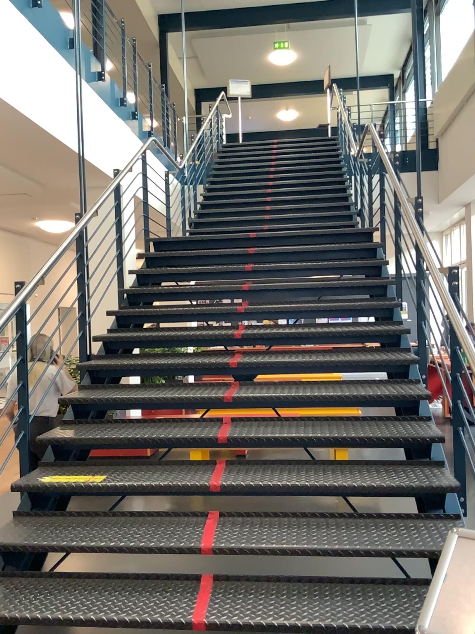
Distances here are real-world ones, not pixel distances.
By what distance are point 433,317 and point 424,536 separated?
154 cm

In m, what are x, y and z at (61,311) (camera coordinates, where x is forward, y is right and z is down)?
(3.67, -1.09, -0.03)

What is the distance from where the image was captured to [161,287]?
4.71 m

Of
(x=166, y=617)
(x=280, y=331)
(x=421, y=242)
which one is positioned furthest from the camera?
(x=280, y=331)

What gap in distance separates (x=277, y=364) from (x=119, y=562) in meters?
1.59

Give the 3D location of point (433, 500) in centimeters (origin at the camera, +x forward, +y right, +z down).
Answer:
(273, 91, 85)

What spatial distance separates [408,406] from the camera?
331 cm

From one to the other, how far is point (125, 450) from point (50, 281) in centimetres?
111

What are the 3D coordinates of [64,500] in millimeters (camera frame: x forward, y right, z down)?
(2951, -864, 916)

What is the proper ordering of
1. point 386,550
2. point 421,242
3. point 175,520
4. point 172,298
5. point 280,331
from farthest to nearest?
point 172,298, point 280,331, point 421,242, point 175,520, point 386,550

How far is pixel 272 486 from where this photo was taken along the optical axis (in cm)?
294

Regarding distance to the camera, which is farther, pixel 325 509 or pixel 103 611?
pixel 325 509

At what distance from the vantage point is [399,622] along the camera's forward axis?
2108 millimetres

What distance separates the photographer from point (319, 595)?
7.77ft

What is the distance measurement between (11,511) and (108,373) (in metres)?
1.09

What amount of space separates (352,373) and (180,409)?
1067 millimetres

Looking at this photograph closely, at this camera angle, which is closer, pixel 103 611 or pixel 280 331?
pixel 103 611

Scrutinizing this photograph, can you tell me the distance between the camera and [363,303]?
4.39 m

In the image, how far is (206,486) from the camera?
296 cm

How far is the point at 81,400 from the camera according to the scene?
12.2ft

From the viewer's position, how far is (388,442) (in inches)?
123

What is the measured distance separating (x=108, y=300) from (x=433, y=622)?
11.5 feet

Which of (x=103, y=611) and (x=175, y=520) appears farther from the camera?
(x=175, y=520)
